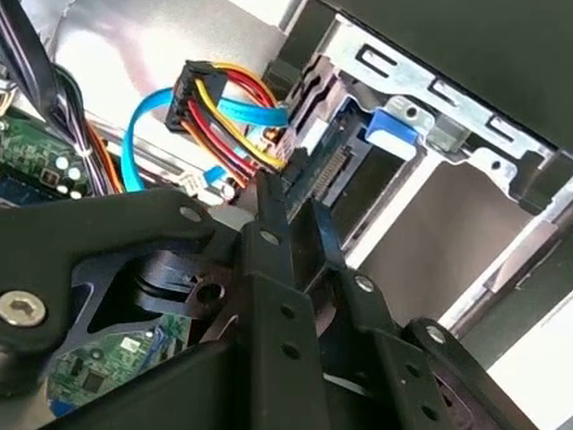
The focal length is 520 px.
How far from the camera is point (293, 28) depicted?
149mm

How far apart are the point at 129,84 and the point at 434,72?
0.720 feet

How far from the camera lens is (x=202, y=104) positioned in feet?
0.557

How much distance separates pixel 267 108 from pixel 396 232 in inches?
5.47

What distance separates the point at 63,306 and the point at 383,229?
0.463 ft

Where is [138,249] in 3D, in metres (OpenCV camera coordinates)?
(-0.028, 0.006, 0.095)

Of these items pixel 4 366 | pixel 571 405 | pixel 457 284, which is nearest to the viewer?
pixel 4 366

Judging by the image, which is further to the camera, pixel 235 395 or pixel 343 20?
pixel 343 20

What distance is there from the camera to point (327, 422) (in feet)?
0.235

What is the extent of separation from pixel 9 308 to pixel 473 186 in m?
0.234

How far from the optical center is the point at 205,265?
4.28 inches

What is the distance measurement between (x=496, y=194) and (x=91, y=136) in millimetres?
197

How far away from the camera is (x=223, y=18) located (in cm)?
30.5

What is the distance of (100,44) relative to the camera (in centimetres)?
30.9

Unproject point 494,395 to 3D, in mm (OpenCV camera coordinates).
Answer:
(43, 37, 107)

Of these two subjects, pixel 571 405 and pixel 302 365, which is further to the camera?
pixel 571 405

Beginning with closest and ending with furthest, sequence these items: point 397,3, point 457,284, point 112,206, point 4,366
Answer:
1. point 4,366
2. point 112,206
3. point 397,3
4. point 457,284

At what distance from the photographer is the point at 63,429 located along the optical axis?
0.059 m

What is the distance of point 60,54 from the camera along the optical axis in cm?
31.0

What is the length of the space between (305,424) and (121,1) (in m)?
0.292

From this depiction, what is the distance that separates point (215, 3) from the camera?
301 mm

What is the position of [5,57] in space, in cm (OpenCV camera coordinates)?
(-11.2, -6.3, 20.1)

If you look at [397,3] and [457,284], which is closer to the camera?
[397,3]
